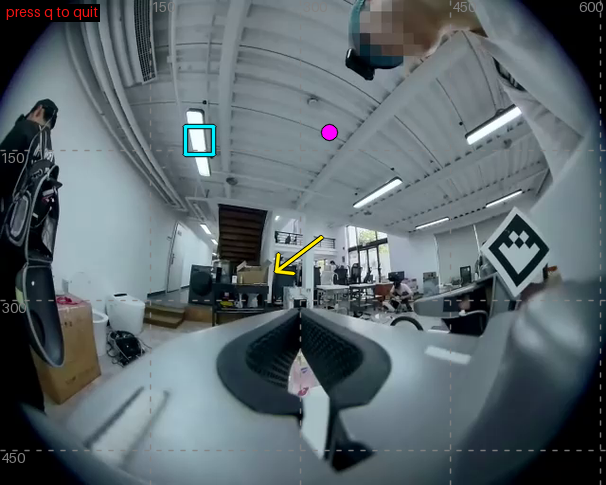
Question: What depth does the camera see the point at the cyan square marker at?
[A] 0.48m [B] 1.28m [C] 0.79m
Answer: [B]

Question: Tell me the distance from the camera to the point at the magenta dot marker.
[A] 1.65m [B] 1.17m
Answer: [A]

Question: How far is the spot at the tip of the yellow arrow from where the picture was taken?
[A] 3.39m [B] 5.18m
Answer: [A]

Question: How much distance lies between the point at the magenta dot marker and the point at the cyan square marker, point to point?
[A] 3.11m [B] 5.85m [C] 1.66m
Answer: [C]

